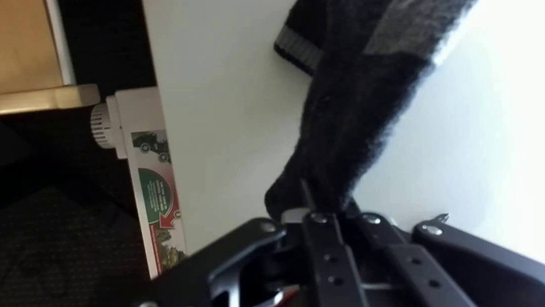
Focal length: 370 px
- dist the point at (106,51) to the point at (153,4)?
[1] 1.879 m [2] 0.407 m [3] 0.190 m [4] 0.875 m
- 4
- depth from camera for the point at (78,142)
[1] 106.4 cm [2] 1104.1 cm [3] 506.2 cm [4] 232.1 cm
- 1
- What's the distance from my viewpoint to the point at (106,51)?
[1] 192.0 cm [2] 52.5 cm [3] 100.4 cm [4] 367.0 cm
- 3
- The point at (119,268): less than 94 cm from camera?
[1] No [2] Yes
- 1
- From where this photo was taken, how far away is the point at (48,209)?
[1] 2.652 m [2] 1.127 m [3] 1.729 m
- 2
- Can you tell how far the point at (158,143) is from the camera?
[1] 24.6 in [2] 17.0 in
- 2
